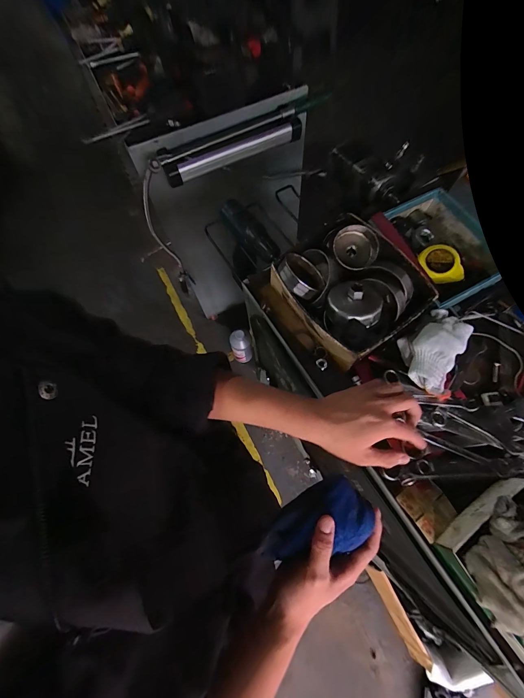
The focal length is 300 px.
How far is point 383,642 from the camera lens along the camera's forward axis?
3.689 feet

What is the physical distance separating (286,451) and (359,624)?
67.3 centimetres

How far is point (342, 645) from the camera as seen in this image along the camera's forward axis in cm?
113.1

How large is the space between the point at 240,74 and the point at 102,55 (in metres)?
0.395

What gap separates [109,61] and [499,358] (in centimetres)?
115.4

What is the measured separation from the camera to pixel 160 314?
166.6 centimetres

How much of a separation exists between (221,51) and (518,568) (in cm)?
111.4

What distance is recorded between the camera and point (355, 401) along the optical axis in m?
0.374

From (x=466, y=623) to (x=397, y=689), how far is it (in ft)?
3.679

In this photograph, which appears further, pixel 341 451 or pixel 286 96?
pixel 286 96

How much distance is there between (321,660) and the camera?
111.9 centimetres

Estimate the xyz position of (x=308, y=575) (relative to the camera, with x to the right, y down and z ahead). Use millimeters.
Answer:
(48, 237, 316)

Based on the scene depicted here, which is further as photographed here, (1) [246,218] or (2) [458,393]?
(1) [246,218]

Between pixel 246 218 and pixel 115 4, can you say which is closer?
pixel 246 218

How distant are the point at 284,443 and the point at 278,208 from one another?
3.128 ft

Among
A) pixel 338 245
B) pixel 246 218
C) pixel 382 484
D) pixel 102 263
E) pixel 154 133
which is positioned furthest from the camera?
pixel 102 263

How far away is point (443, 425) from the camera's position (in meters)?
0.429

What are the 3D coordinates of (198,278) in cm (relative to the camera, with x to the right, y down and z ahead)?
(-23.6, -26.2, 112.4)

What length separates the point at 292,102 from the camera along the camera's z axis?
0.740 m

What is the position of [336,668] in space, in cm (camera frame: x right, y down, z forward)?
(27.2, 117.5, 111.2)

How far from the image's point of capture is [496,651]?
1.182 ft

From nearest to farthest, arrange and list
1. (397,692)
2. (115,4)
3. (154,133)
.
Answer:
(154,133) → (115,4) → (397,692)

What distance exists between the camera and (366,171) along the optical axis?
0.588m
